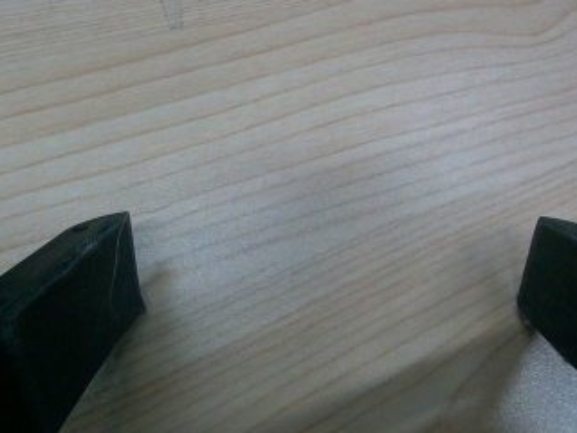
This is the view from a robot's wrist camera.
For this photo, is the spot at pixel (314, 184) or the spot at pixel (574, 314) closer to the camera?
the spot at pixel (574, 314)
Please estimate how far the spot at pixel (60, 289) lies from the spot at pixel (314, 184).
67 millimetres
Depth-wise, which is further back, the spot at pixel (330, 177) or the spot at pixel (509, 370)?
the spot at pixel (330, 177)
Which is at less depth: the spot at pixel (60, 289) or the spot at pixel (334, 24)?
the spot at pixel (60, 289)
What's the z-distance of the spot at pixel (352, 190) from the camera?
108 millimetres
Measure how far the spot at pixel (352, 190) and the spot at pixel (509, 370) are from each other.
57 millimetres
